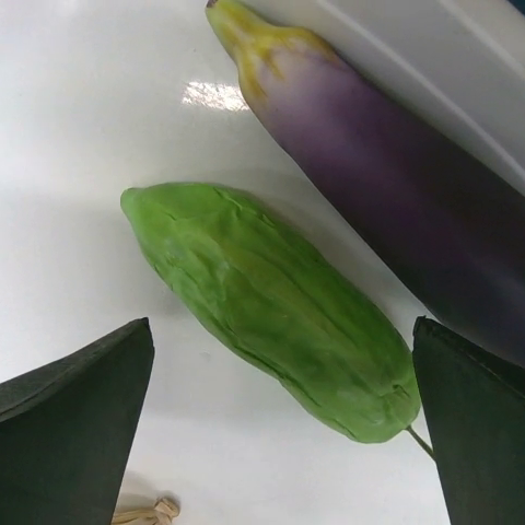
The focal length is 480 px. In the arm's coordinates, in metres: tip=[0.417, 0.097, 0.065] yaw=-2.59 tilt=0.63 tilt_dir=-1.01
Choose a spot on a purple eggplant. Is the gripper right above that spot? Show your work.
Purple eggplant: pixel (447, 209)
Spot straight below the gripper: (281, 325)
Offset right in the picture ≈ 0.051 m
Offset up in the picture ≈ 0.037 m
Picture right, in the arm's axes = (cos(yaw), sin(yaw)) = (cos(-2.59), sin(-2.59)) = (-0.852, -0.524)
Picture up, in the arm's axes = (-sin(yaw), cos(yaw)) = (0.524, -0.852)
Move = offset right * picture right + offset up * picture up = 0.051 * (-0.852, -0.524) + 0.037 * (0.524, -0.852) = (-0.024, -0.058) m
New position = tip + move = (0.417, 0.097) + (-0.024, -0.058) = (0.393, 0.039) m
Distance to move = sqrt((-0.024)^2 + (-0.058)^2) = 0.063 m
Lined up (within 0.02 m)? 0.063 >= 0.02, so no
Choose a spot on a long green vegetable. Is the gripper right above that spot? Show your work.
Long green vegetable: pixel (271, 307)
Spot straight below the gripper: (281, 325)
Offset right in the picture ≈ -0.003 m
Offset up in the picture ≈ 0.007 m
Picture right, in the arm's axes = (cos(yaw), sin(yaw)) = (cos(-2.59), sin(-2.59)) = (-0.852, -0.524)
Picture up, in the arm's axes = (-sin(yaw), cos(yaw)) = (0.524, -0.852)
Move = offset right * picture right + offset up * picture up = -0.003 * (-0.852, -0.524) + 0.007 * (0.524, -0.852) = (0.006, -0.004) m
New position = tip + move = (0.417, 0.097) + (0.006, -0.004) = (0.423, 0.093) m
Distance to move = sqrt(0.006^2 + (-0.004)^2) = 0.007 m
Lined up (within 0.02 m)? 0.007 < 0.02, so yes
